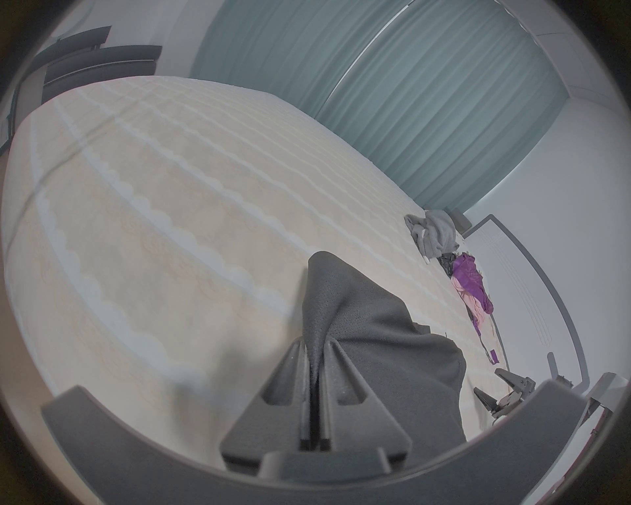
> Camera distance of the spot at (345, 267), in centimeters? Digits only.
15.2
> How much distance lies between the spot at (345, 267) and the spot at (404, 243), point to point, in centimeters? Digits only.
31.7
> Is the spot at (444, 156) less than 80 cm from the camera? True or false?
False.
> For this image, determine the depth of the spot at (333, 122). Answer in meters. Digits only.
1.234
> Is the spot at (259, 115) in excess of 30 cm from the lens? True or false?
True.
